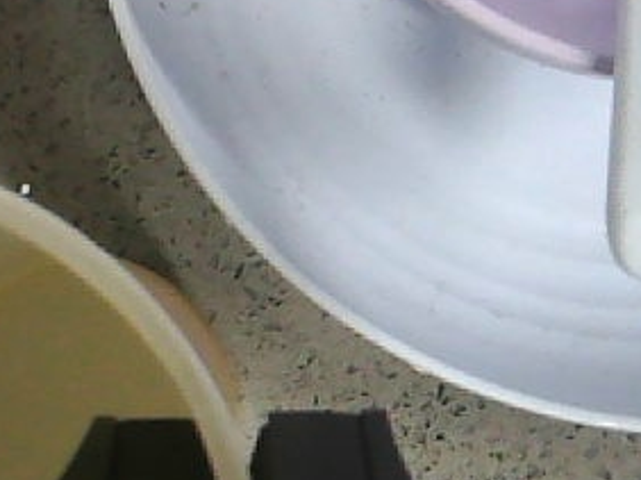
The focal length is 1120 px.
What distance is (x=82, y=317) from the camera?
18.6cm

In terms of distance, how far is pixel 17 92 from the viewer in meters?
0.239

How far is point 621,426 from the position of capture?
0.207 metres

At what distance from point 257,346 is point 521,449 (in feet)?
0.193

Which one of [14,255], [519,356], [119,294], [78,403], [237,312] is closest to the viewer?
[119,294]

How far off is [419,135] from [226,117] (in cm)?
4.2

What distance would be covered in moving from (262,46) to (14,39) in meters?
0.056

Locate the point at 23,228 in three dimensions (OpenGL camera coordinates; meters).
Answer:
(-0.026, 0.001, -0.098)

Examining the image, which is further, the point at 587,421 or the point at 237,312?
the point at 237,312

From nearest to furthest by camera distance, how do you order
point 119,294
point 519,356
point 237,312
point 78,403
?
point 119,294 → point 78,403 → point 519,356 → point 237,312

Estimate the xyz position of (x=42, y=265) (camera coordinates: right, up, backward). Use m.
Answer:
(-0.045, -0.004, -0.179)

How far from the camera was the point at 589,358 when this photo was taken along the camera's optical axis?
220mm

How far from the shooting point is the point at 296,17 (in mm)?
233

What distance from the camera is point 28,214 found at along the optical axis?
10.0 centimetres

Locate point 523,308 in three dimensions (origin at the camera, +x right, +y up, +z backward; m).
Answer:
(0.040, -0.014, -0.226)

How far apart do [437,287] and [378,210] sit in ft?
0.066

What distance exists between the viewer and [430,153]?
23.6 centimetres

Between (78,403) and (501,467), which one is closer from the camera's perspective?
(78,403)

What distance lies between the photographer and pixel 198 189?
240 mm

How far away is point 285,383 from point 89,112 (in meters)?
0.072

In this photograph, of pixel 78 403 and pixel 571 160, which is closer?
pixel 78 403

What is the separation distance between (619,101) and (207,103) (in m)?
0.084

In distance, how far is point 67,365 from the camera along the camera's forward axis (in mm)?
191
